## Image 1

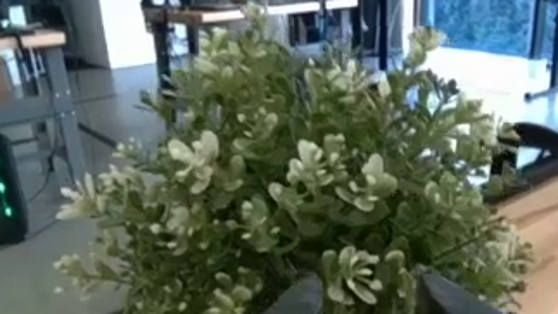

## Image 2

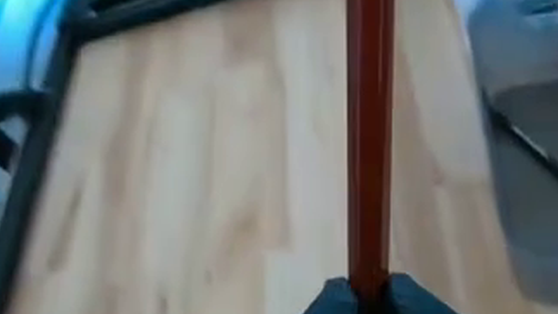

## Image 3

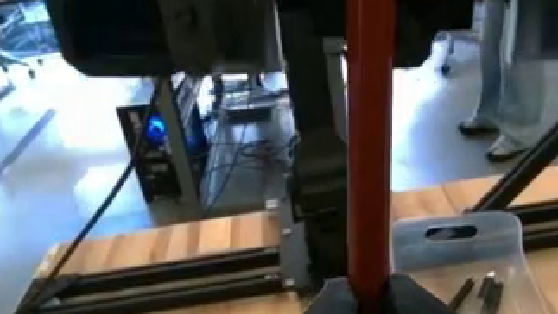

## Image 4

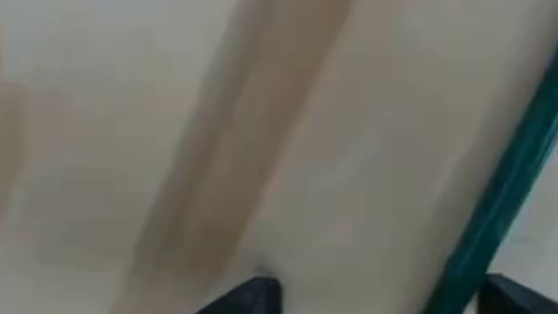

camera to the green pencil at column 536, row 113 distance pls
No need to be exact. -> In this image, the depth of the green pencil at column 536, row 113 is roughly 0.09 metres.
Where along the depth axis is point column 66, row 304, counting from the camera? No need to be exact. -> Point column 66, row 304 lies at roughly 0.10 metres from the camera.
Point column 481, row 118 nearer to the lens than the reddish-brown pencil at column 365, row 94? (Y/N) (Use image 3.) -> N
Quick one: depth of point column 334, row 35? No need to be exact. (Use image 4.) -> The estimated depth of point column 334, row 35 from the camera is 0.09 metres.
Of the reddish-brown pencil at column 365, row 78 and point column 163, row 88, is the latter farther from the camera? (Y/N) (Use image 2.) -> Y
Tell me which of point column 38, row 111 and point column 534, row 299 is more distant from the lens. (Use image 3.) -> Between point column 38, row 111 and point column 534, row 299, the object deeper in the scene is point column 38, row 111.
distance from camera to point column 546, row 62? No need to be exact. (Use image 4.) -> Along the camera's viewing axis, point column 546, row 62 is 0.09 metres out.
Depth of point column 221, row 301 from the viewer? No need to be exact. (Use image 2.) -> The depth of point column 221, row 301 is 0.40 metres.
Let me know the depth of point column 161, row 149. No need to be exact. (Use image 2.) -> The estimated depth of point column 161, row 149 from the camera is 0.52 metres.
